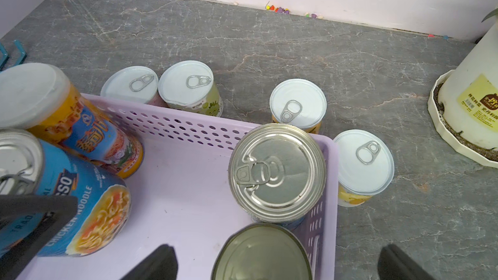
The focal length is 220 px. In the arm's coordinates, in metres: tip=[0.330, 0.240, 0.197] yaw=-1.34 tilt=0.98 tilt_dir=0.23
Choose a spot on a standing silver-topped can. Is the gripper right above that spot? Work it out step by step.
Standing silver-topped can: at (263, 278)
Going straight down, the gripper lands at: (276, 262)
Error right in the image ≈ -0.009 m
Error up in the image ≈ -0.009 m
Image right, in the arm's axes = (cos(yaw), sin(yaw)) = (cos(-1.34), sin(-1.34)) = (0.229, -0.973)
Image up, in the arm's axes = (-sin(yaw), cos(yaw)) = (0.973, 0.229)
Move = error right × image right + error up × image up = -0.009 × (0.229, -0.973) + (-0.009) × (0.973, 0.229) = (-0.011, 0.007) m
Goal = tip + move = (0.330, 0.240) + (-0.011, 0.007) = (0.319, 0.247) m
Length of the move = √((-0.011)² + 0.007²) = 0.013 m
Lined up (within 0.02 m)? 0.013 < 0.02, so yes
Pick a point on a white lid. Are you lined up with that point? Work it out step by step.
White lid: at (23, 95)
Going straight down, the gripper lands at: (276, 262)
Error right in the image ≈ -0.214 m
Error up in the image ≈ 0.113 m
Image right, in the arm's axes = (cos(yaw), sin(yaw)) = (cos(-1.34), sin(-1.34)) = (0.229, -0.973)
Image up, in the arm's axes = (-sin(yaw), cos(yaw)) = (0.973, 0.229)
Move = error right × image right + error up × image up = -0.214 × (0.229, -0.973) + 0.113 × (0.973, 0.229) = (0.061, 0.234) m
Goal = tip + move = (0.330, 0.240) + (0.061, 0.234) = (0.391, 0.474) m
Length of the move = √(0.061² + 0.234²) = 0.242 m
Lined up (within 0.02 m)? 0.242 ≥ 0.02, so no
